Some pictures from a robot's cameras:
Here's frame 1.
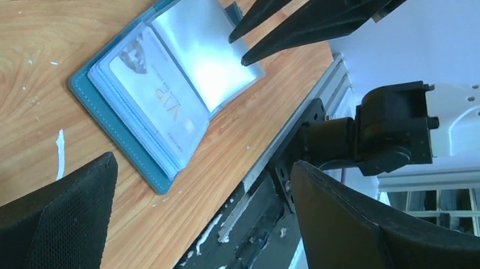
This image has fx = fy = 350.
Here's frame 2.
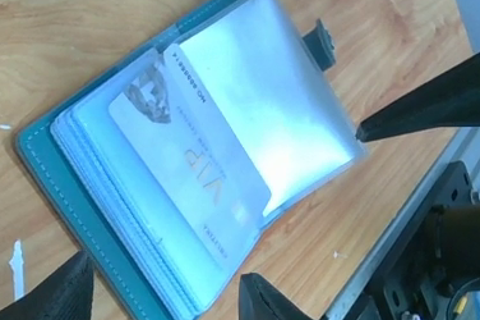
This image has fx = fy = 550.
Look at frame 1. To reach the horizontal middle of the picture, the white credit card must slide right.
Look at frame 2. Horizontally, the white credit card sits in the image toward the left.
